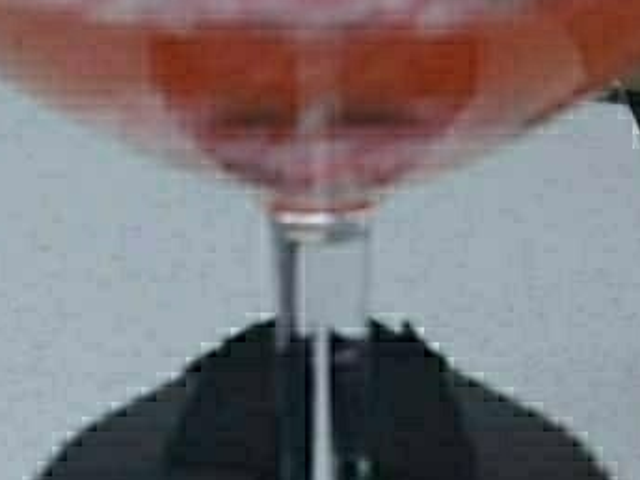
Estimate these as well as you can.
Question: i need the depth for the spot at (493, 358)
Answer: The camera is 364 millimetres from the spot at (493, 358).

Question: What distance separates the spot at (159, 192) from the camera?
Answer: Maybe 488 millimetres.

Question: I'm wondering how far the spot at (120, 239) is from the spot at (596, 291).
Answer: The distance is about 168 millimetres.

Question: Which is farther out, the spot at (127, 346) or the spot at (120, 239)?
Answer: I think the spot at (120, 239).

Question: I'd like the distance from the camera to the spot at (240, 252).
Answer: The camera is 435 millimetres from the spot at (240, 252).

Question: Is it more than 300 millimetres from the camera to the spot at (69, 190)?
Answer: Yes.

